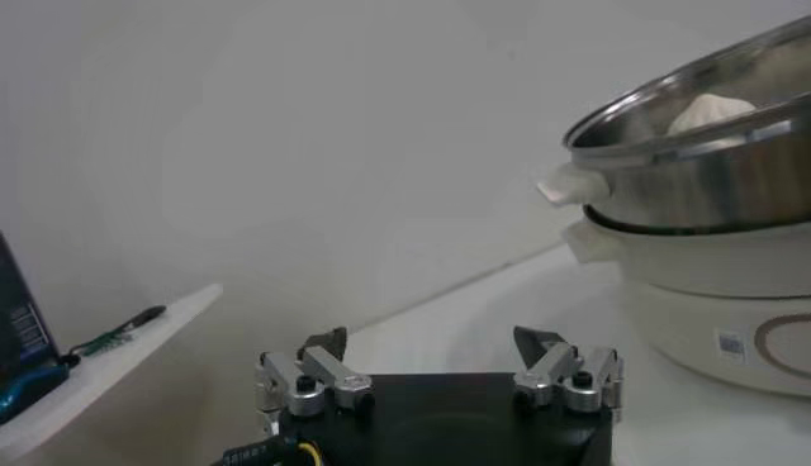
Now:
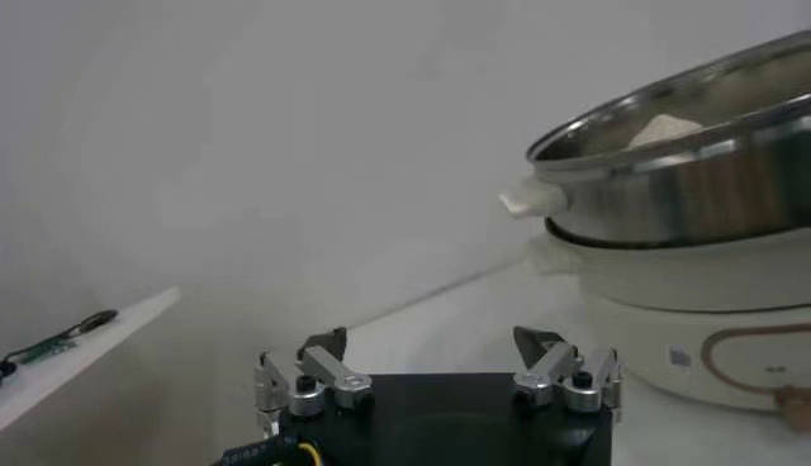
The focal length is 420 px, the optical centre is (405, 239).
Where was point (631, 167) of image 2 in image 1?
[675, 153]
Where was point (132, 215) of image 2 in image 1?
[175, 215]
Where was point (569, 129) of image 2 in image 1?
[608, 112]
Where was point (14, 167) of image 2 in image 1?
[68, 174]
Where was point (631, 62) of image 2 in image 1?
[669, 39]
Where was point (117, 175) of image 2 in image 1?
[160, 177]
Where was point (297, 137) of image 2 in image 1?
[329, 133]
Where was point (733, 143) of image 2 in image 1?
[789, 124]
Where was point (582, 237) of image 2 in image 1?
[624, 224]
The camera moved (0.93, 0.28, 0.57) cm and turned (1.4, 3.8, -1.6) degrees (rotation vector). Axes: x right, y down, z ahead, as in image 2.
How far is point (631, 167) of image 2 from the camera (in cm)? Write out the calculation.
Match in image 1: (675, 153)
Lens distortion: small
With the camera's turn undone = (675, 153) rotated by (-1.4, -3.8, 1.6) degrees = (638, 174)
Shift in x = 638 - 631 = 7 px, too small to triangulate
Depth by eye ≈ 27.3 cm
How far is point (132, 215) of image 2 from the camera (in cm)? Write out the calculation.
Match in image 1: (175, 215)
Lens distortion: small
With the camera's turn undone = (175, 215) rotated by (-1.4, -3.8, 1.6) degrees = (138, 217)
Shift in x = 138 - 132 = 6 px, too small to triangulate
Depth by eye ≈ 68.9 cm
